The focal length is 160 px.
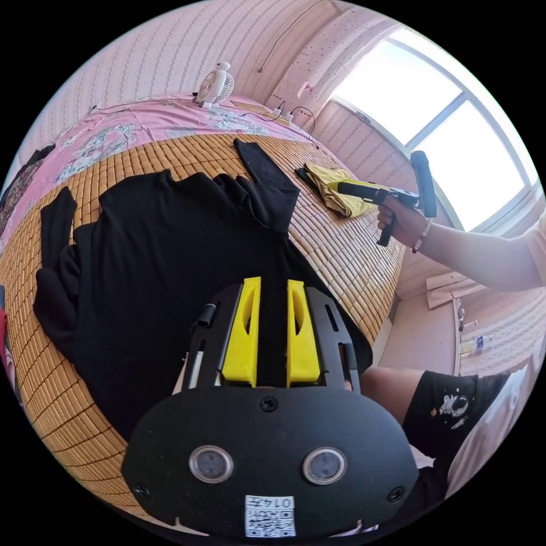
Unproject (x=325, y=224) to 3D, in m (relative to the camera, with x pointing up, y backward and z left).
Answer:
(0.165, -0.449, -0.151)

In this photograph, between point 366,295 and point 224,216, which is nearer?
point 224,216

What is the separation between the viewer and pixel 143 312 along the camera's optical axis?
0.602ft

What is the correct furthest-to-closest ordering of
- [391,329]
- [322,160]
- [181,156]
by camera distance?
[391,329] > [322,160] > [181,156]

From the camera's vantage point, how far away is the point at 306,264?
0.337 m

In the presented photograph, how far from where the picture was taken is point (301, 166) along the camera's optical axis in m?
0.561

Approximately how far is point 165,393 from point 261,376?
146 millimetres

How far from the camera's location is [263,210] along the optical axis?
33.4 cm

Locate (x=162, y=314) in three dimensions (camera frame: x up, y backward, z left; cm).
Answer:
(-5.2, -19.6, 16.5)

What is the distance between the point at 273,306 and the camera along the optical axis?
274 mm

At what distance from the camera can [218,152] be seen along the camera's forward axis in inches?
15.66

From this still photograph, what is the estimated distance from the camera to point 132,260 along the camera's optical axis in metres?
0.200

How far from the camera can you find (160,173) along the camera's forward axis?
26.2 cm

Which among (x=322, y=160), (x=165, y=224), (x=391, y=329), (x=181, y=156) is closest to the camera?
(x=165, y=224)

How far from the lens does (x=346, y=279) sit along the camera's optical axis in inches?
15.66

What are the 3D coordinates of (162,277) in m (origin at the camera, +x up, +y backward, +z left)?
(0.002, -0.214, 0.176)

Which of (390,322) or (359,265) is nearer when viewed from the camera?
(359,265)

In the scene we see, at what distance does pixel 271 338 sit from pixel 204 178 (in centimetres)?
34.9

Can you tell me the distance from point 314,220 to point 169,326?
1.419ft

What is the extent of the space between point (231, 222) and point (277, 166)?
360 millimetres

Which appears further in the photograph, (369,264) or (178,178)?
(369,264)

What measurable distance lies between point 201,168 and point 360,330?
58.8 cm
